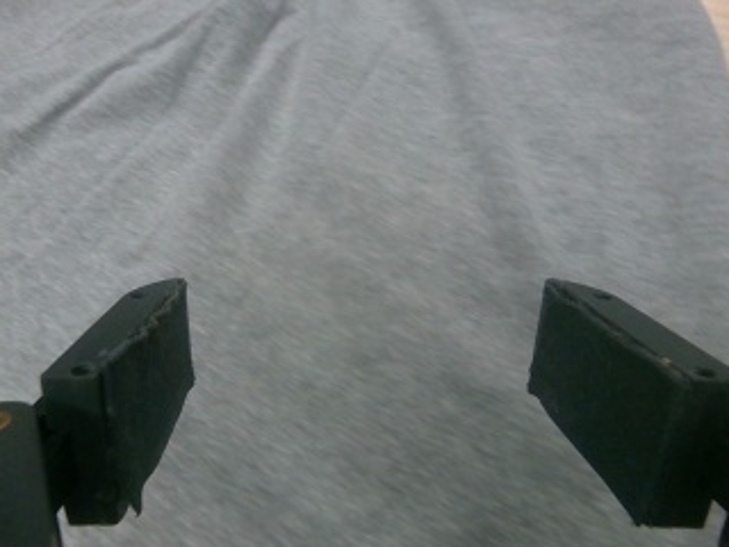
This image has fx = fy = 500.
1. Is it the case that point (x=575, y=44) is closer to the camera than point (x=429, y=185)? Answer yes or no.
no
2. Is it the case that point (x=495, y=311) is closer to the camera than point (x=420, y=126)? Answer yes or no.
yes
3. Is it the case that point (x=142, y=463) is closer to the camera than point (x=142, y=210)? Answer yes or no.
yes
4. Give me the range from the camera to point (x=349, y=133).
18.8 cm
